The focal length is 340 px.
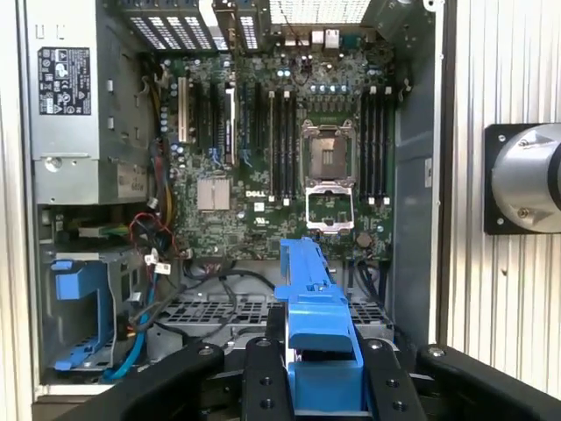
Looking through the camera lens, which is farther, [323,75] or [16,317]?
[323,75]

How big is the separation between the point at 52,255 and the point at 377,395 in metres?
0.372

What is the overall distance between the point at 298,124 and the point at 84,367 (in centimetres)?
38.3

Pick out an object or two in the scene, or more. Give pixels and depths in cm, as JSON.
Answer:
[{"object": "motherboard", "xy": [288, 158], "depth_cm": 47.4}]

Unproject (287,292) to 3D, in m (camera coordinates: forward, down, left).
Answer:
(0.126, 0.029, -0.002)

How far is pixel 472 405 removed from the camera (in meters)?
0.090

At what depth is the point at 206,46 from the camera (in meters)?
0.452

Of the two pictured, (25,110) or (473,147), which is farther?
(473,147)

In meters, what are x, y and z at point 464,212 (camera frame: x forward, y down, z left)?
(0.506, 0.000, -0.270)

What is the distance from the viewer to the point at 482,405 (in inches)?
3.43

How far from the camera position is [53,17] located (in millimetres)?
323

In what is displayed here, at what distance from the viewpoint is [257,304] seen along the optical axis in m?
0.483

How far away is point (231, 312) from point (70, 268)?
19.4 cm

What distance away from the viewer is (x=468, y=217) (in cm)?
50.6

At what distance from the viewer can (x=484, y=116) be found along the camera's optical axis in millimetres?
495

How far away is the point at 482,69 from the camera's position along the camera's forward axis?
19.28 inches

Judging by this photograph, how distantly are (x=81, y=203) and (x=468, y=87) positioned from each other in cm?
52.2

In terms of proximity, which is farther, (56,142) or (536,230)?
(536,230)
